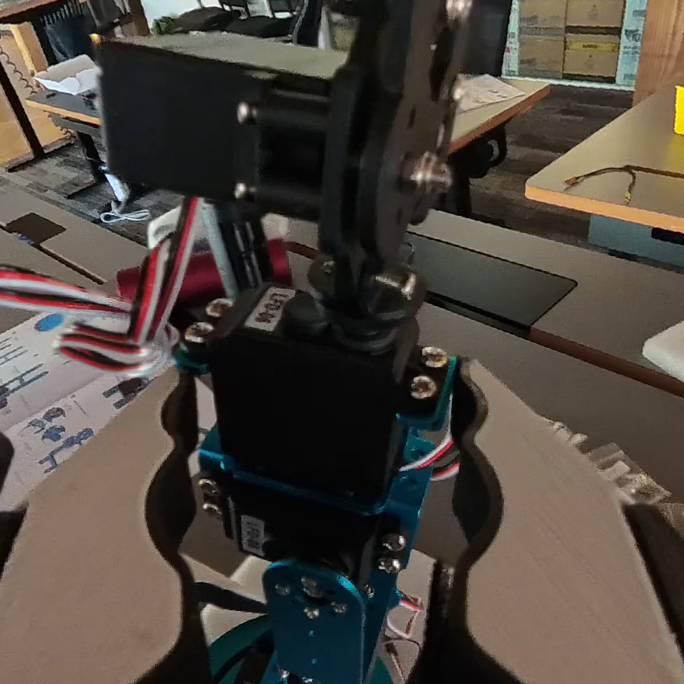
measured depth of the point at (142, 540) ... 8 centimeters
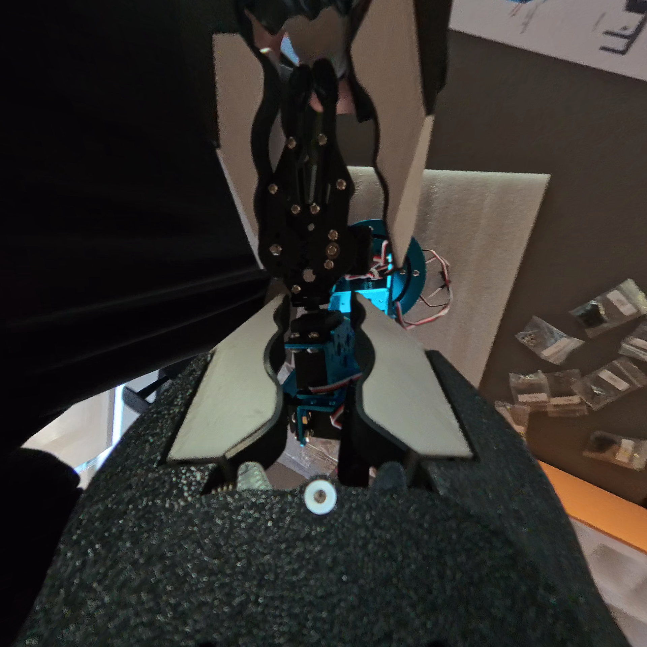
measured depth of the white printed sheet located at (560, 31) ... 27 centimeters
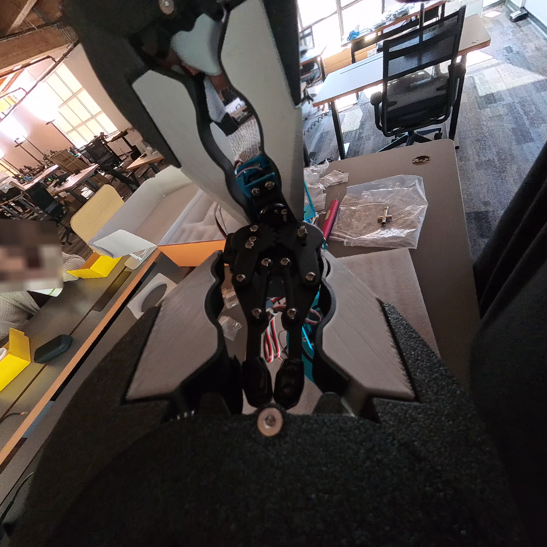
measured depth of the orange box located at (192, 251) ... 56 centimeters
